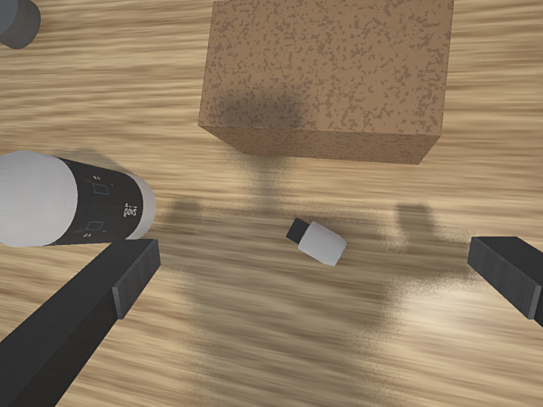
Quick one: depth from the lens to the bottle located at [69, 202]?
17.6 cm
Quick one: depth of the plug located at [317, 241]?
20.2 cm
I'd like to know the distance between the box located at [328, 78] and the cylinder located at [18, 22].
27.5 cm
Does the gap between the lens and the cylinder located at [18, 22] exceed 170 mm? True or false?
True
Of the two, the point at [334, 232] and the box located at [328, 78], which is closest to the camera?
The box located at [328, 78]
